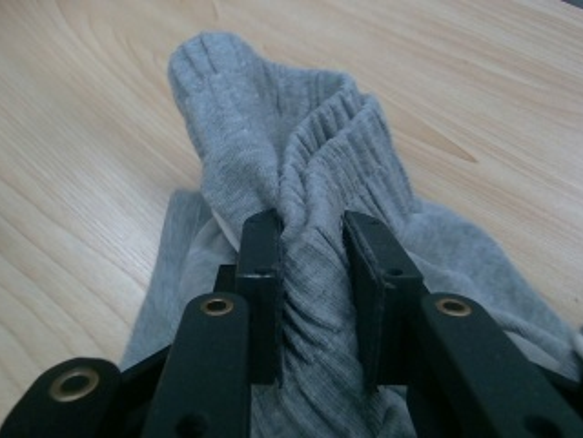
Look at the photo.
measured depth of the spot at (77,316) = 6 in
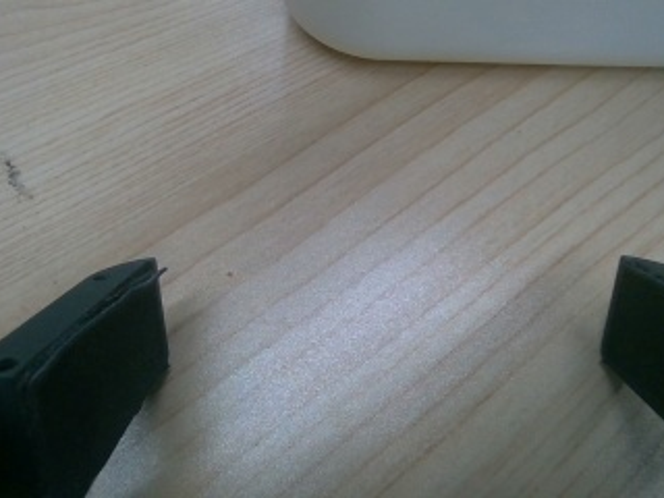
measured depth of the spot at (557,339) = 4 in
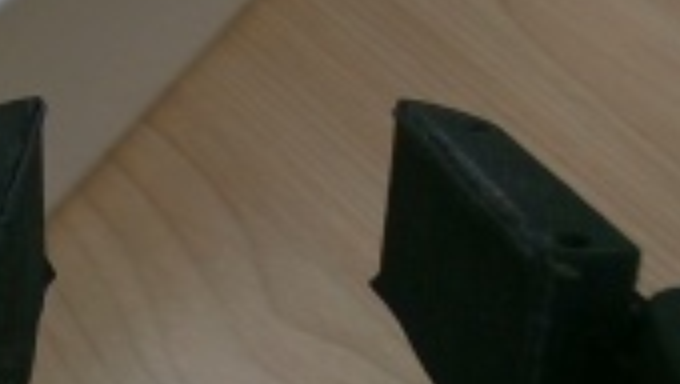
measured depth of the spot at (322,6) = 9 in
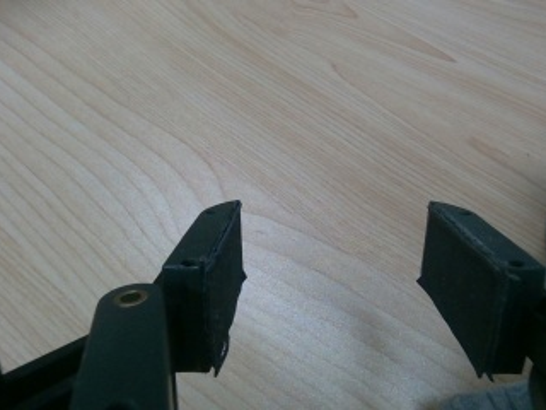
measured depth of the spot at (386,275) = 6 in
